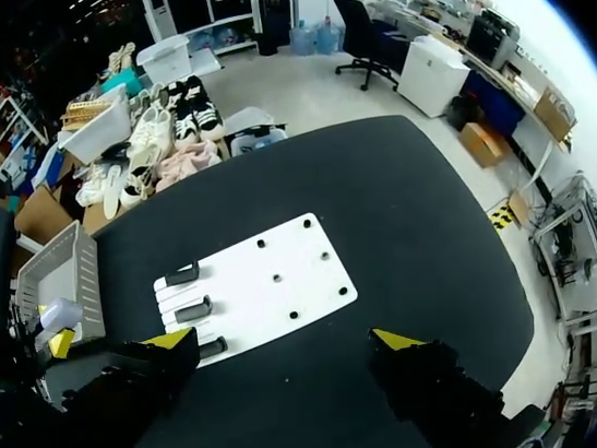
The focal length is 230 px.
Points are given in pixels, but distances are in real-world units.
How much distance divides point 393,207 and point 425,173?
140 millimetres

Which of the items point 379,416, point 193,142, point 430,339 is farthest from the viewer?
point 193,142

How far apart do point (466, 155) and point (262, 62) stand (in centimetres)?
231.5

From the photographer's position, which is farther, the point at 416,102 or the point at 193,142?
the point at 416,102

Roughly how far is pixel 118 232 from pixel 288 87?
6.550ft

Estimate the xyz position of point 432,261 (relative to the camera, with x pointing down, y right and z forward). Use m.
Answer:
(0.061, 0.241, 0.358)

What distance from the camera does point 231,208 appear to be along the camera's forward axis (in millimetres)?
400

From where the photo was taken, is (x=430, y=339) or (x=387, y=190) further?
(x=387, y=190)

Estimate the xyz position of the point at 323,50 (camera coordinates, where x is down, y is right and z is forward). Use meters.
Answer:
(-2.135, 0.343, 2.232)

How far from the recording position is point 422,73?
1457 millimetres

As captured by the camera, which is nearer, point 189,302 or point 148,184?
point 189,302

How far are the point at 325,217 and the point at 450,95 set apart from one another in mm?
2092

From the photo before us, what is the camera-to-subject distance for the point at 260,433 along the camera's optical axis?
233 millimetres

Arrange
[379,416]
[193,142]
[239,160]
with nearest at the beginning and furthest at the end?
[379,416]
[239,160]
[193,142]

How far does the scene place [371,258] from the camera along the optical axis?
1.180ft

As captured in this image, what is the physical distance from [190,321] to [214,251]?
0.401 ft

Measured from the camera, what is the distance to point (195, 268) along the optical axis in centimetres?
31.1

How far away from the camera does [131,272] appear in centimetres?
34.2

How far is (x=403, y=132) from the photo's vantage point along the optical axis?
506 millimetres

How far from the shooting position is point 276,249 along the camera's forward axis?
1.170 ft

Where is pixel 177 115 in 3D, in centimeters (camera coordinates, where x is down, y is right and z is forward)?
(-47.1, -49.3, 79.4)

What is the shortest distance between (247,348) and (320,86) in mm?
2202

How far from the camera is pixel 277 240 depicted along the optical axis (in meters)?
0.363
